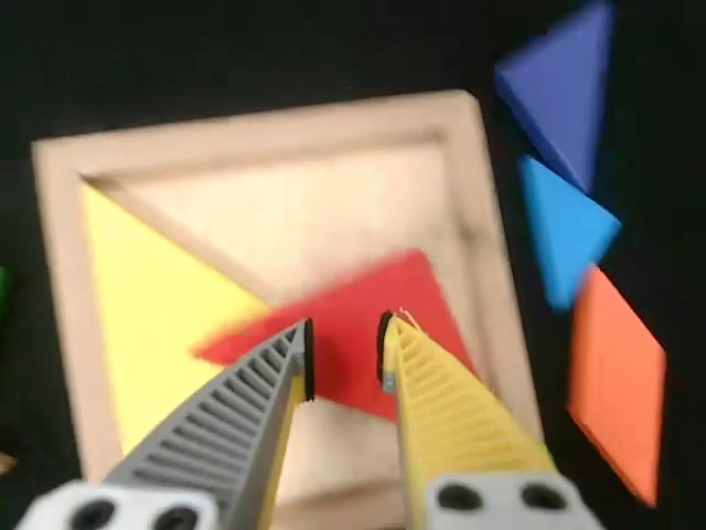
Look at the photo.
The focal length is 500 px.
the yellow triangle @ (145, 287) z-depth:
137 mm
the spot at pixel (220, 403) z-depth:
96 mm
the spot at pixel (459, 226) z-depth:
154 mm
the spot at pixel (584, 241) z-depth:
155 mm
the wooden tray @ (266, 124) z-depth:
145 mm
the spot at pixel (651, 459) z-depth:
153 mm
